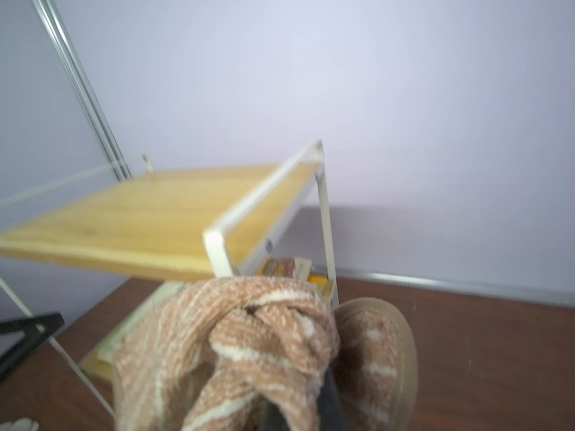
Question: Which of the spot at <506, 107> and the spot at <10, 72> is the camera farther from?
Answer: It's the spot at <10, 72>.

Question: Which is more close to camera, the spot at <215, 128> or the spot at <506, 43>?
Answer: Going with the spot at <506, 43>.

Question: For this image, is the spot at <70, 102> less than 900 mm away from the camera? True or false?
Answer: true

Question: How much greater is the camera distance to the spot at <35, 139> than to the spot at <473, 218>?
Answer: That's about 95 mm.

